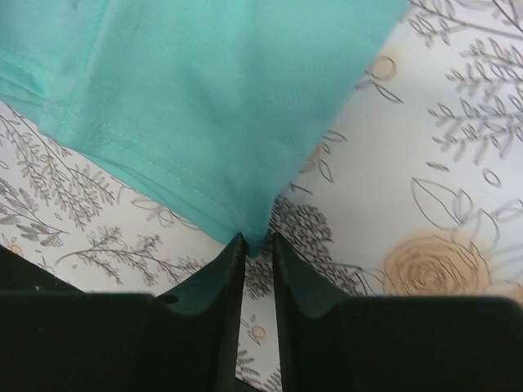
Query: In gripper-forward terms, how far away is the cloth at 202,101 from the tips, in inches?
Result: Around 1.6 inches
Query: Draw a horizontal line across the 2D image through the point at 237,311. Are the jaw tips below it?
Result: No
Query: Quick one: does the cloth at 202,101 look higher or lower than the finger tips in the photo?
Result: Higher
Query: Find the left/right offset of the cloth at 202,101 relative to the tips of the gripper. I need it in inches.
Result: Left 1.0 inches
